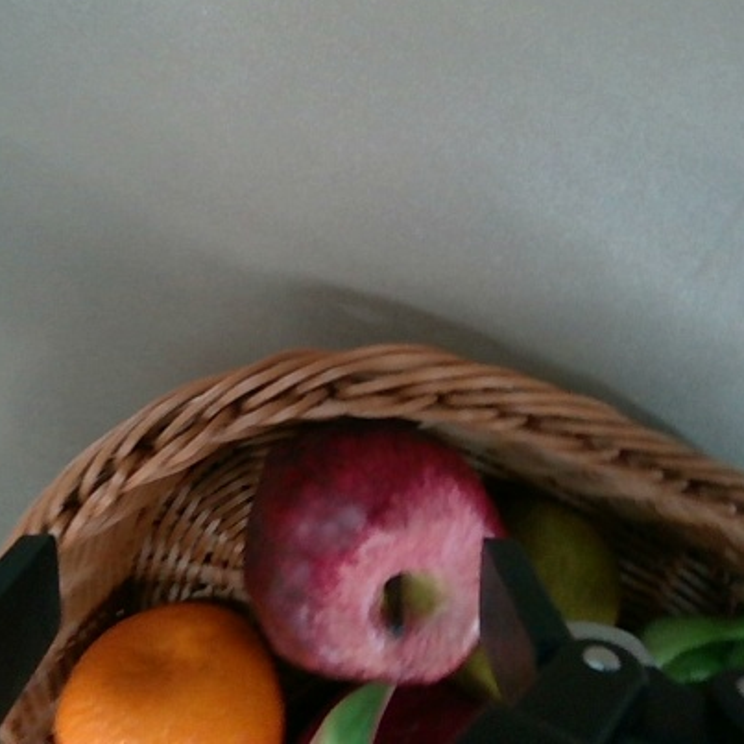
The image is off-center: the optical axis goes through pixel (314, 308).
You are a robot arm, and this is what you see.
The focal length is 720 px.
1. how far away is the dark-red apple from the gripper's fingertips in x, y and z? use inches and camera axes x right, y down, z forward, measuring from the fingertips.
(1.0, -0.1, 0.6)
